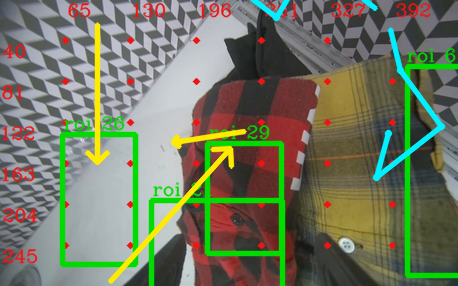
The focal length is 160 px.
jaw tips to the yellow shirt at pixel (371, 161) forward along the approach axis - 39 mm
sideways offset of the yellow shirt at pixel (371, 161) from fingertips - 99 mm to the right
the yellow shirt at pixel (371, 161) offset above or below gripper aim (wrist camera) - 24 mm up
